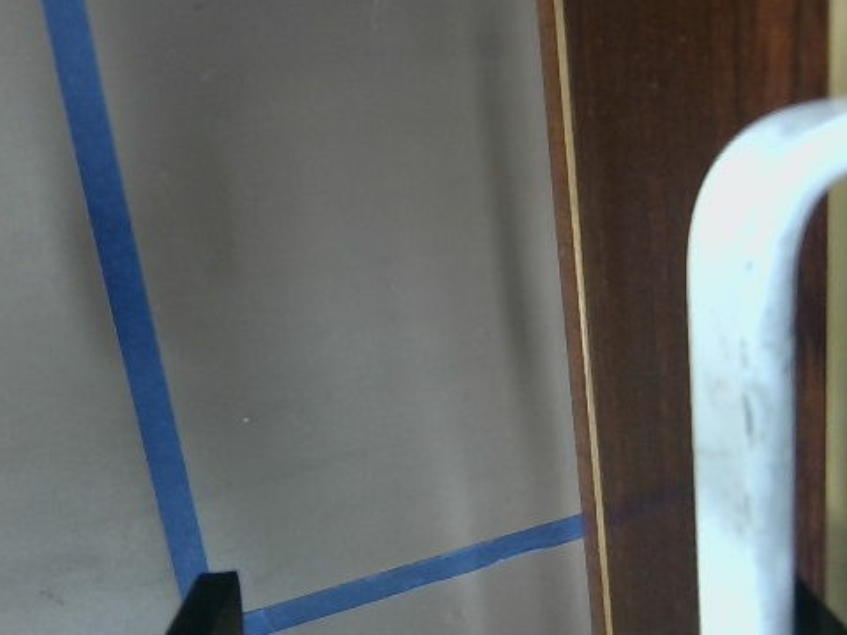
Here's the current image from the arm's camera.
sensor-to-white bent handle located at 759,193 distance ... 11.2 centimetres
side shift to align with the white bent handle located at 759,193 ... 3.4 centimetres to the right
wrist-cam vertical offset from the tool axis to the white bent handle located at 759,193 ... 7.6 centimetres up
